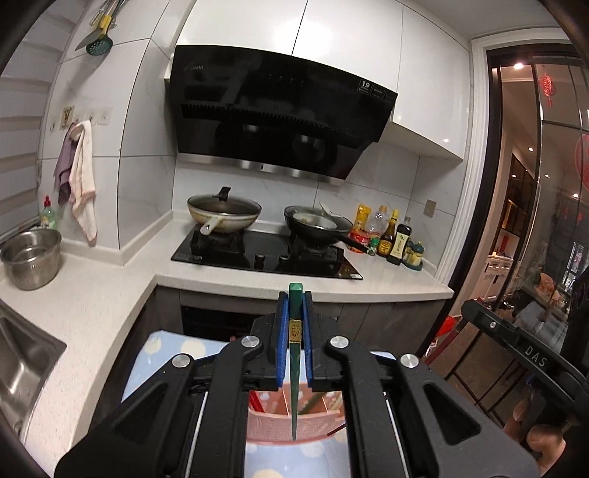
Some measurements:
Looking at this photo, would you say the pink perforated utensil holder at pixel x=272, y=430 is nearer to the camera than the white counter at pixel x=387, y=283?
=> yes
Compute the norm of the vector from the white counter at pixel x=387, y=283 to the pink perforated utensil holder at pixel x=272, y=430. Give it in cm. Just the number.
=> 79.1
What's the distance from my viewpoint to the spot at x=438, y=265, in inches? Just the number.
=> 41.8
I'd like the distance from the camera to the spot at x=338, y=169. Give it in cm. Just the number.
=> 112.1
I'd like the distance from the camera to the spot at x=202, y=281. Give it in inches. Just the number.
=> 26.2
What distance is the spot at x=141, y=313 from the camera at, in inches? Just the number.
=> 20.1
